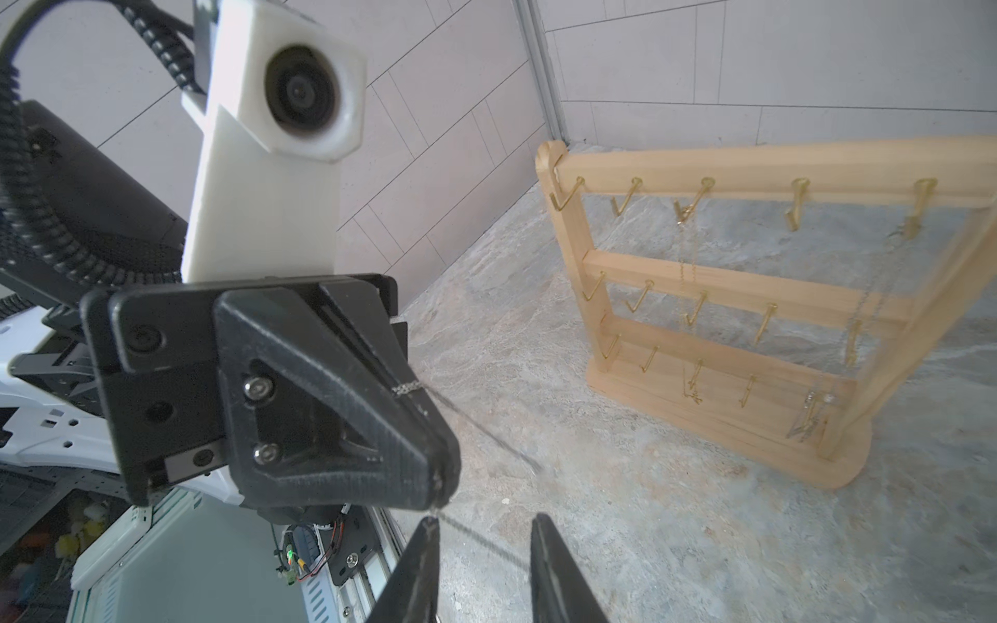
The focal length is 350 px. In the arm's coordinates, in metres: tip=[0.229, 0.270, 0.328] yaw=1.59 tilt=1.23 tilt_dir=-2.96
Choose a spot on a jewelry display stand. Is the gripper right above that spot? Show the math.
Jewelry display stand: at (702, 168)
Where the gripper would land: (485, 529)
Offset right in the image ≈ 0.116 m
Offset up in the image ≈ 0.168 m
Image right, in the arm's axes = (cos(yaw), sin(yaw)) = (cos(1.59), sin(1.59)) = (-0.019, 1.000)
Image up, in the arm's axes = (-sin(yaw), cos(yaw)) = (-1.000, -0.019)
Move = offset right · image right + offset up · image up = 0.116 · (-0.019, 1.000) + 0.168 · (-1.000, -0.019) = (-0.170, 0.113) m
Goal = tip + move = (0.229, 0.270) + (-0.170, 0.113) = (0.059, 0.383) m
Distance to move = √((-0.170)² + 0.113²) = 0.204 m
Lined up (within 0.02 m)? 0.204 ≥ 0.02, so no
